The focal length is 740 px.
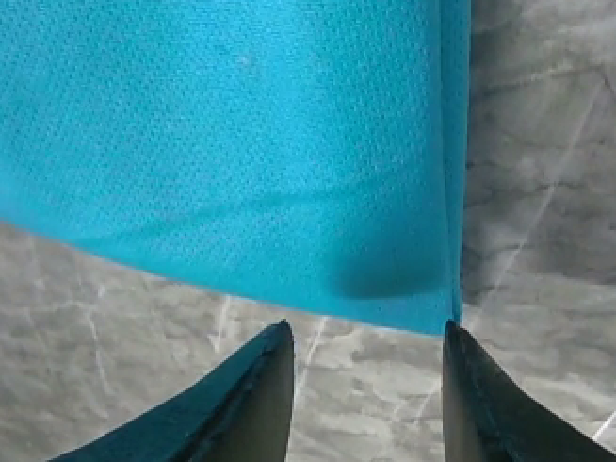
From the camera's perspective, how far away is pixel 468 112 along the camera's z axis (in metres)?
0.14

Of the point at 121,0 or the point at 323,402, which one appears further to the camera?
the point at 323,402

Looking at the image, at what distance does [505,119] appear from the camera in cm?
13.8

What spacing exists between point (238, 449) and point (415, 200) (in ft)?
0.20

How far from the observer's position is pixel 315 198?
0.487 feet

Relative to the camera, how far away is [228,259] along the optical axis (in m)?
0.17

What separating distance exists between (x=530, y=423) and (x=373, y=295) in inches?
2.81

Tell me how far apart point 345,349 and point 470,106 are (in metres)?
0.09

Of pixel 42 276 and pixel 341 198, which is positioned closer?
pixel 341 198

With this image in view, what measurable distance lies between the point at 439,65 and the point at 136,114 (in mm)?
64

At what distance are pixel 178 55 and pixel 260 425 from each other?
69mm

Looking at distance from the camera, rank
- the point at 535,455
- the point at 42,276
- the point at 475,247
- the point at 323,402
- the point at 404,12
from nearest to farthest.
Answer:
1. the point at 535,455
2. the point at 404,12
3. the point at 475,247
4. the point at 323,402
5. the point at 42,276

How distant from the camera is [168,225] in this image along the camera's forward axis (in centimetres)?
17.0

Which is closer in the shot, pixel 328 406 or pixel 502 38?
pixel 502 38

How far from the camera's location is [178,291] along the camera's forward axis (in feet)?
0.75

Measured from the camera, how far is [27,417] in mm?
352

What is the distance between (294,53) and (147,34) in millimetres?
30

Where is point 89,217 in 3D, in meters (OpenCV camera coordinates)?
(-0.050, -0.003, 0.178)

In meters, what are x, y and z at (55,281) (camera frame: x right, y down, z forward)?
(-0.085, 0.017, 0.261)

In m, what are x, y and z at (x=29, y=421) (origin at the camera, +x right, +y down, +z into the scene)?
(-0.127, 0.088, 0.353)

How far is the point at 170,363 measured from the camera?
0.843 ft

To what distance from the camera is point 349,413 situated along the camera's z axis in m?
0.22

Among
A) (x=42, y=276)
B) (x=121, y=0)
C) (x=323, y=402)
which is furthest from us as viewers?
(x=42, y=276)
